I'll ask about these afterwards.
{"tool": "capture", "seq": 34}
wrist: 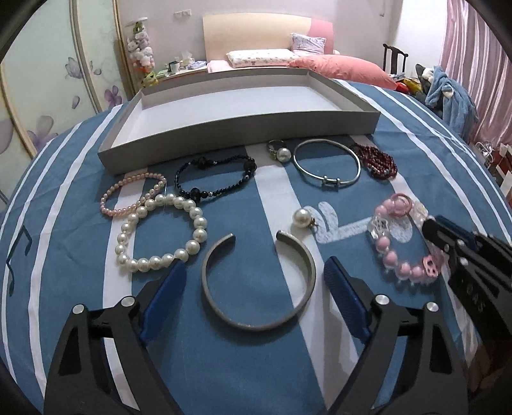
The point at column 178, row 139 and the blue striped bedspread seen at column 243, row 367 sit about 18.0 cm from each other.
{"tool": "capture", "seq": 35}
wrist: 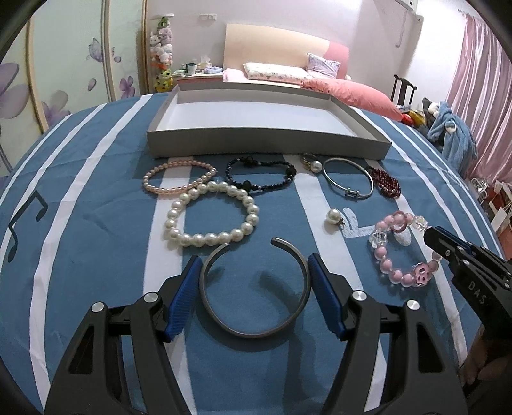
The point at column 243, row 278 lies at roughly 12.5 cm from the camera.
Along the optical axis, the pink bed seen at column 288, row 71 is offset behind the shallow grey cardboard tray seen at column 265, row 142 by 135.1 cm.
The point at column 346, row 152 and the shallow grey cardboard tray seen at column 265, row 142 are 11.3 cm apart.
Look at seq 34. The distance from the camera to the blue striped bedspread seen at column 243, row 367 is 8.0 cm.
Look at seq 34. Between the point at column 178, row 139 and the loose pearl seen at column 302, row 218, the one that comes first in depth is the loose pearl seen at column 302, row 218.
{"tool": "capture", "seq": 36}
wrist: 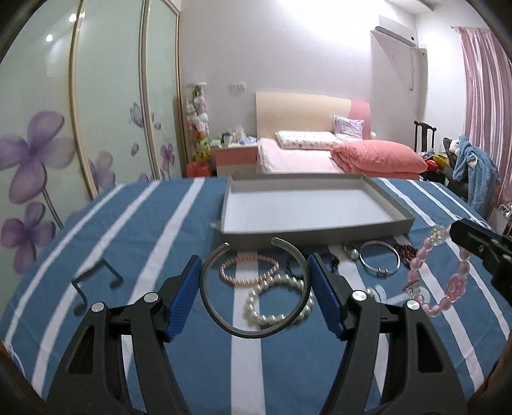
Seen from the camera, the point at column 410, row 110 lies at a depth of 201.3 cm.
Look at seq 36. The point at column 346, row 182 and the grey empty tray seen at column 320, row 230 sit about 24.4 cm from each other.
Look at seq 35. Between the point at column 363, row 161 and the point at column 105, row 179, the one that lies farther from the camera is the point at column 363, row 161.
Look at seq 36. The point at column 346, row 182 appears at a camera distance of 43.5 cm.
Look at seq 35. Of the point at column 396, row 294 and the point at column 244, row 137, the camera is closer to the point at column 396, row 294.
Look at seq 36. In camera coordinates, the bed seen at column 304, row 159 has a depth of 155.8 cm.
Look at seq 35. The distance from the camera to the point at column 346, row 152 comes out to 23.3 cm.
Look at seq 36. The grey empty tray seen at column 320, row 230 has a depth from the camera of 24.9 cm.
